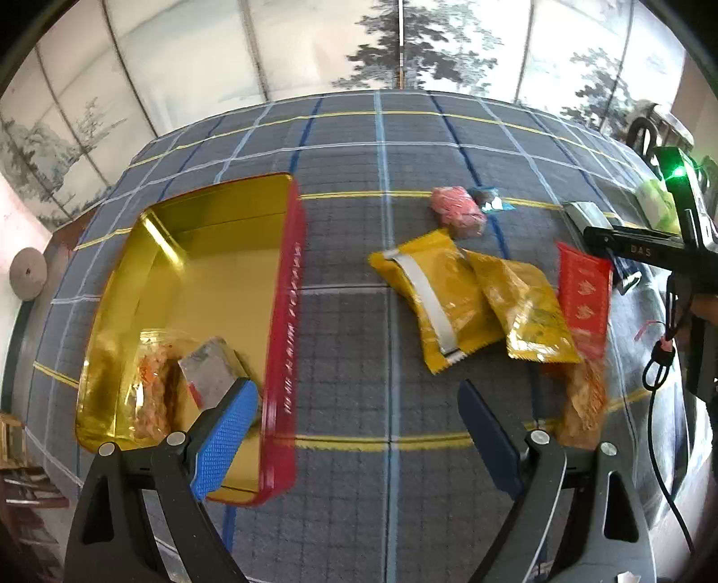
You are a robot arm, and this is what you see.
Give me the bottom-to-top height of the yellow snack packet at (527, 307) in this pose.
It stands 0.047 m high.
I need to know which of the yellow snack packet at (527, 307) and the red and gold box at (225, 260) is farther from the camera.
Probably the red and gold box.
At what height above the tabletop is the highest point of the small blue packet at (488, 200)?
Its top is 0.025 m up.
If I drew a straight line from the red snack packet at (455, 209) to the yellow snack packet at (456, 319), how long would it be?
Looks like 0.098 m.
